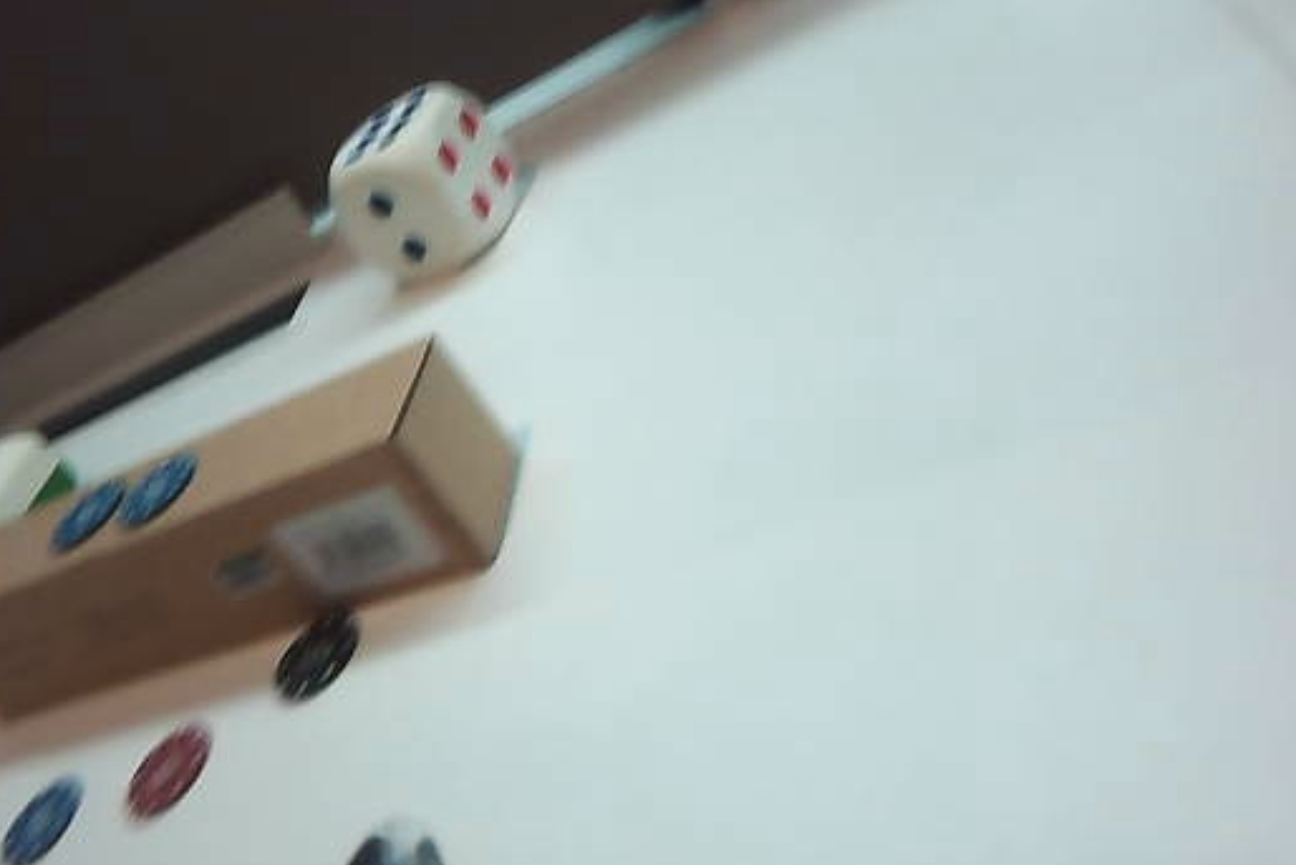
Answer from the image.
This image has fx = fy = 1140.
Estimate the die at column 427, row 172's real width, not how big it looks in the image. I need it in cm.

10.9 cm

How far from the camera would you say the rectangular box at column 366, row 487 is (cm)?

41.6 cm

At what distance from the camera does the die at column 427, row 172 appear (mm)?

627 mm

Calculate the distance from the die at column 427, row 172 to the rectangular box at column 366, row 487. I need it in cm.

26.2 cm

